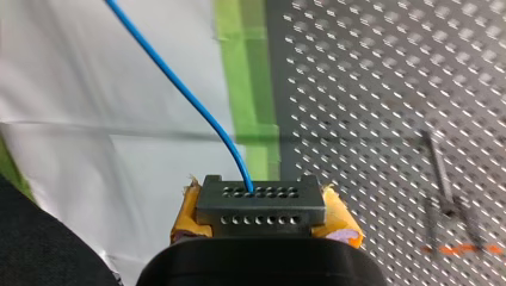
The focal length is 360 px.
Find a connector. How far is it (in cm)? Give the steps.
Position in the image: (260, 206)
Edge pixels: (197, 206), (324, 206)
Size in pixels = 324 − 197 = 127 px
Actual size ≈ 4.0 cm
Distance = focal length × actual size ÷ size in pixels = 360 × 4.0 ÷ 127 = 11.3 cm
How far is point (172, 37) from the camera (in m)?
0.382
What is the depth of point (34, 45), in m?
0.450
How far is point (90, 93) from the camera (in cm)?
45.8
